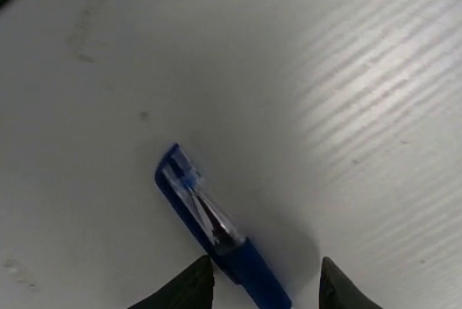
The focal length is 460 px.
Distance of the blue pen from the gripper fingertips in centimeters?
Answer: 1.2
